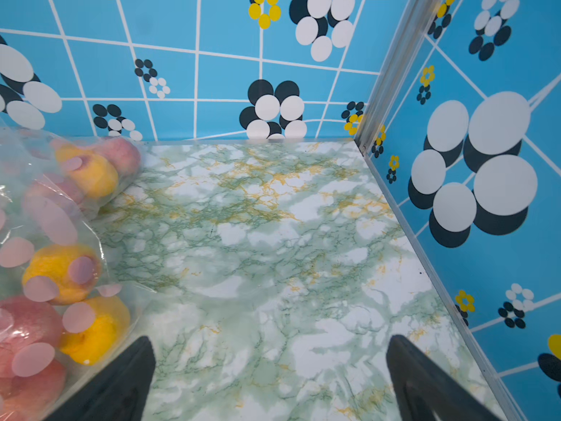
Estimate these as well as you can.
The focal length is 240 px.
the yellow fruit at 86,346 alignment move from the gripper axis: left: 7.1 inches; down: 5.2 inches
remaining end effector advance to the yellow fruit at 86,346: 3.8 inches
